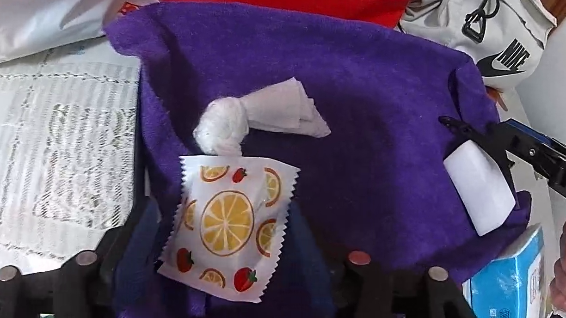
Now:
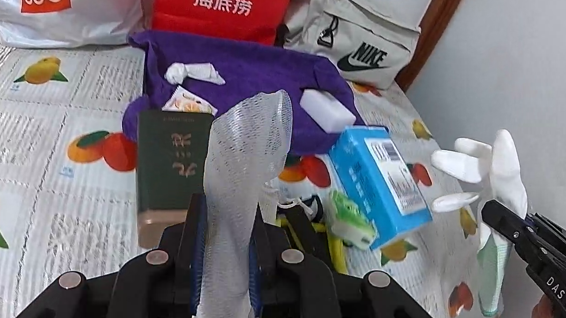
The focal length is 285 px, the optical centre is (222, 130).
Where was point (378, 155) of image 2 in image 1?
[532, 291]
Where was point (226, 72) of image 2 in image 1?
[327, 98]
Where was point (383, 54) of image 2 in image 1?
[526, 56]
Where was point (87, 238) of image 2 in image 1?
out of view
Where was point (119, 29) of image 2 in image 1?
[81, 11]
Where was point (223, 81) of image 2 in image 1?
[326, 127]
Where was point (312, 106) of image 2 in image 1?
[465, 175]
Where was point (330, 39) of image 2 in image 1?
[480, 28]
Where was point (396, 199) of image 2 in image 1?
out of view
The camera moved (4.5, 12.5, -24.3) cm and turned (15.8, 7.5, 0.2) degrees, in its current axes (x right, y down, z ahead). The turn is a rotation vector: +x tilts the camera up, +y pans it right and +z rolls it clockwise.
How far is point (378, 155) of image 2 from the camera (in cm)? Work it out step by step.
Match in image 1: (532, 291)
Lens distortion: too large to triangulate
Estimated depth ≈ 32.4 cm
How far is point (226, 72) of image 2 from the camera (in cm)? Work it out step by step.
Match in image 1: (327, 98)
Lens distortion: too large to triangulate
Estimated depth ≈ 45.0 cm
